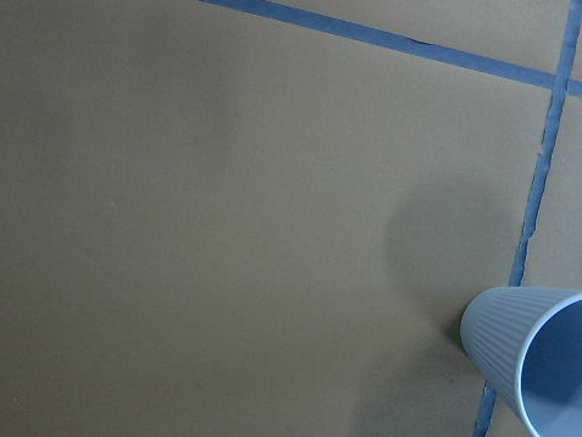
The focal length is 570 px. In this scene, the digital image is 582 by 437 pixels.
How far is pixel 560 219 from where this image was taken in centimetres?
36.4

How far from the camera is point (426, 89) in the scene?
1.170 feet

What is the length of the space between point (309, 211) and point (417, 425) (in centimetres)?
15.5

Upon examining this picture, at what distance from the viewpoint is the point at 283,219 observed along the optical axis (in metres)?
0.35

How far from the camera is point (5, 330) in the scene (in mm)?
345

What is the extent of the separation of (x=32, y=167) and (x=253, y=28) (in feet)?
0.51

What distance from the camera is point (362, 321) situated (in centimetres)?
35.8

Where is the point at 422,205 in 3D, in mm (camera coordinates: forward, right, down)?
(358, 84, -8)

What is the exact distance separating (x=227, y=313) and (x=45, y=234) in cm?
11.8

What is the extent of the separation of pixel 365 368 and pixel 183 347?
0.12 meters

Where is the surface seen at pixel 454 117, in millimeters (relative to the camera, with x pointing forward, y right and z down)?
(358, 104, -64)

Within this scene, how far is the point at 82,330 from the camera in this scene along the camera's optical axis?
348 mm

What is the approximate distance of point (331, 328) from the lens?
357 millimetres

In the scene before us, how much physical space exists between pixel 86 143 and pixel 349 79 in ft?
0.54

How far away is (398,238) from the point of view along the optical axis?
358 mm

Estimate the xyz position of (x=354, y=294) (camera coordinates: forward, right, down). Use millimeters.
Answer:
(357, 40, 48)

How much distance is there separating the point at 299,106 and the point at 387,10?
82mm

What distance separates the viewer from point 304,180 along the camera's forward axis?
35.4cm
